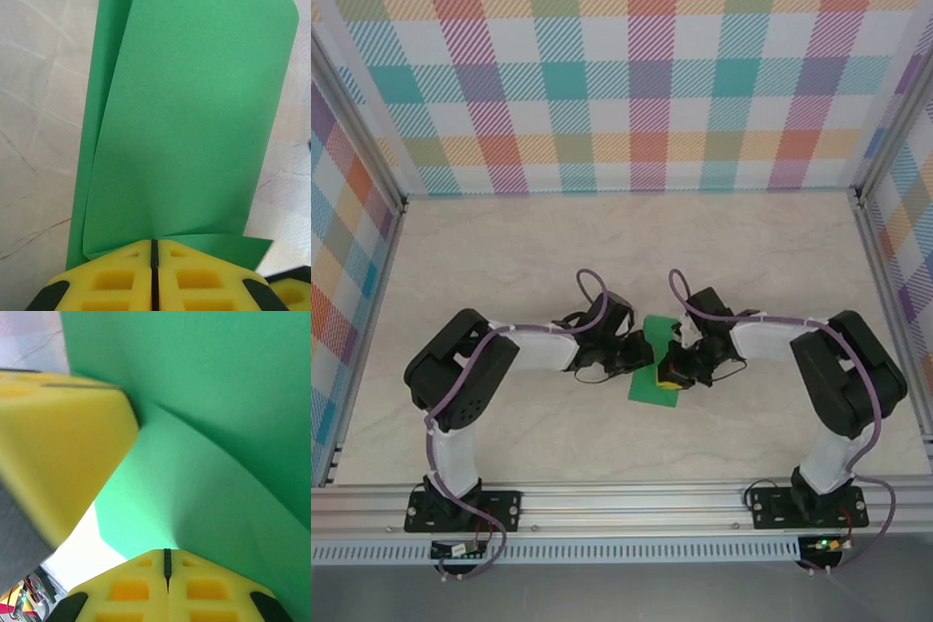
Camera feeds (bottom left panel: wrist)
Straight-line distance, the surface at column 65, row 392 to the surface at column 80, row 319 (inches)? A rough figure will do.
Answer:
About 1 in, straight-line.
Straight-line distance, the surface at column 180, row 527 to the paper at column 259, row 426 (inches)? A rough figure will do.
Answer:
About 2 in, straight-line.
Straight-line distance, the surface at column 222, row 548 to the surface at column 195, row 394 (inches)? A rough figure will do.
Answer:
About 2 in, straight-line.
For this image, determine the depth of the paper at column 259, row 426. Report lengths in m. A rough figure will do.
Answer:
I'd say 0.05 m.
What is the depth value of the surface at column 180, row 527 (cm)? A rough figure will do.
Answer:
Depth: 9 cm.
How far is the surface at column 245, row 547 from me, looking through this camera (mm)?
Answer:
Looks like 73 mm.
